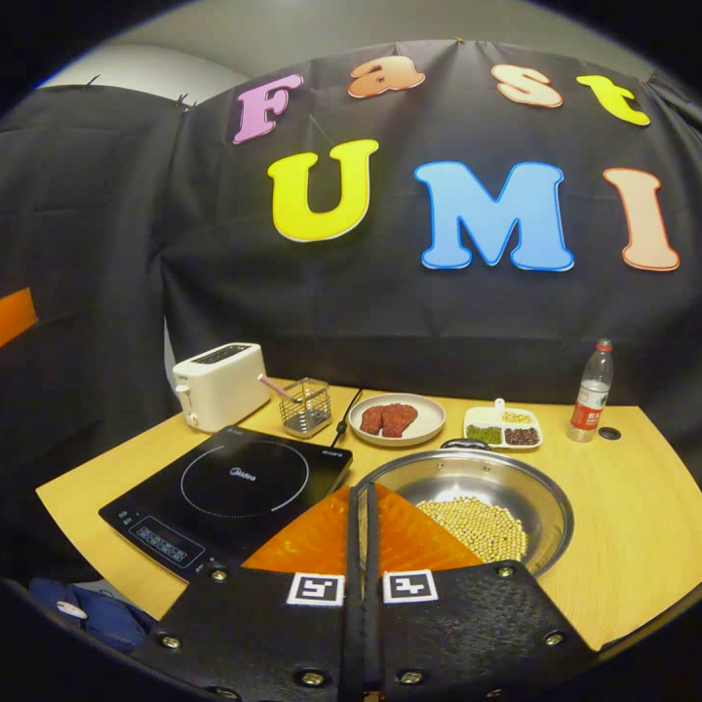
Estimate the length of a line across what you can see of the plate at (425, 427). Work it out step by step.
Actual size ≈ 21.0 cm
Opposite edges: (347, 419), (445, 419)
Size in the image = 445 - 347 = 98 px
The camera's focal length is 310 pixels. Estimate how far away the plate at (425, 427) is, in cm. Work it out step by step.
Depth = focal length · actual size / size in the image = 310 · 21.0 / 98 = 66.4 cm
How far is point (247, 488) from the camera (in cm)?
37.6
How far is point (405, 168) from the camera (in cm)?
63.9
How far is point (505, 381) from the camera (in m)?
0.69
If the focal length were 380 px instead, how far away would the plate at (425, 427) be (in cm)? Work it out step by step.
Depth = focal length · actual size / size in the image = 380 · 21.0 / 98 = 81.4 cm
